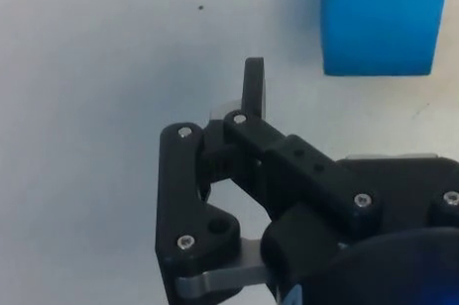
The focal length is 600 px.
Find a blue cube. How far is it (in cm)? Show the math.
Position in the image: (382, 4)
Endpoints: (321, 5), (443, 5)
Size in pixels = 443 - 321 = 122 px
Actual size ~ 5.2 cm
Depth = focal length * actual size / size in pixels = 600 * 5.2 / 122 = 25.6 cm
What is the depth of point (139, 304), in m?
0.471
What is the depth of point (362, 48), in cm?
27.0
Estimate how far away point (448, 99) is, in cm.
35.0
